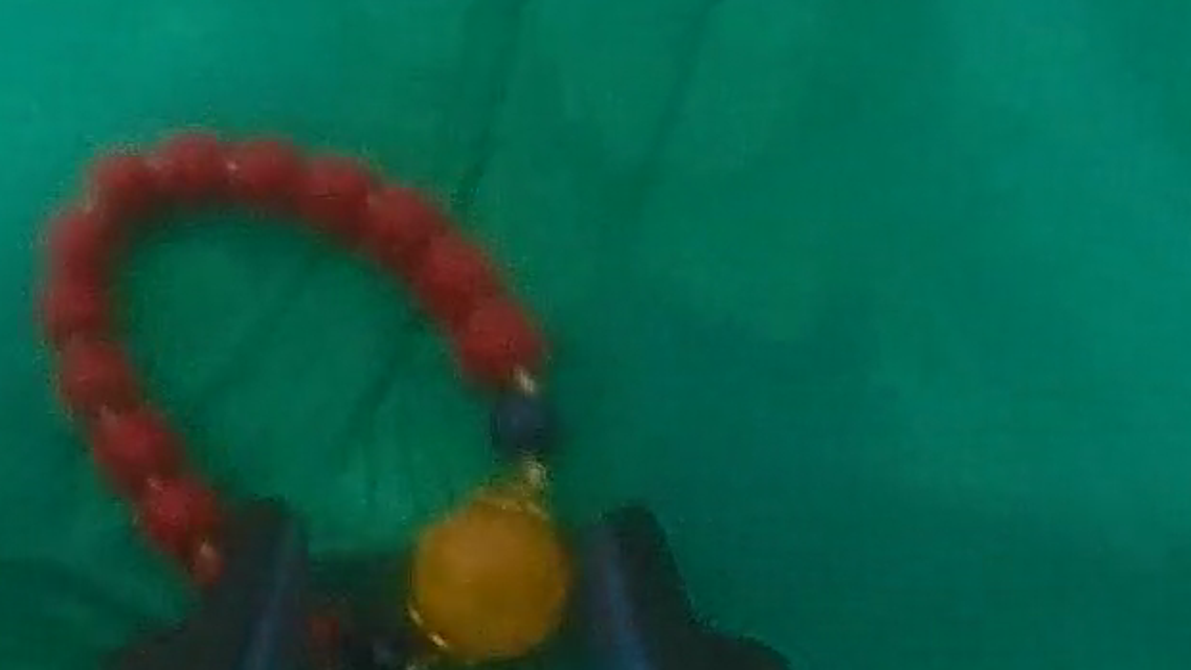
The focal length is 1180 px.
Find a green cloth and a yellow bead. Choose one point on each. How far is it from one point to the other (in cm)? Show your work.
Green cloth: pixel (1190, 226), depth ≈ 12.7 cm
Yellow bead: pixel (487, 573), depth ≈ 11.9 cm
Difference in the image plane ≈ 9.6 cm
Depth difference = 12.7 - 11.9 = 0.8 cm
Straight-line distance = √(difference in the image plane² + depth difference²) = √(9.6² + 0.8²) = 9.6 cm
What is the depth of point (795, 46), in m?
0.144
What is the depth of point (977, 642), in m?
0.115
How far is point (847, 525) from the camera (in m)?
0.122
